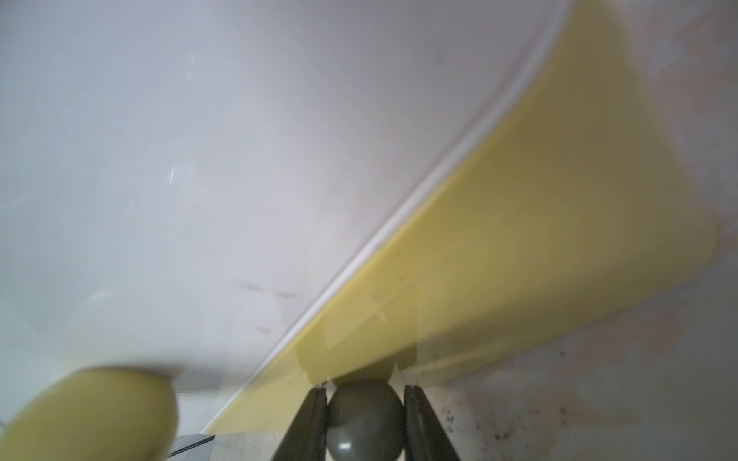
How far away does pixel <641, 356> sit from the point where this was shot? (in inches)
Approx. 2.4 in.
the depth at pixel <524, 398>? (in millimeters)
Approx. 79 mm.
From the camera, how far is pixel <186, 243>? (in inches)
Approx. 1.7 in.
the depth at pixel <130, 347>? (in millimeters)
Approx. 63 mm.
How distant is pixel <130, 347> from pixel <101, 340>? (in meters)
Approx. 0.006 m.
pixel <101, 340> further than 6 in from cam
No.
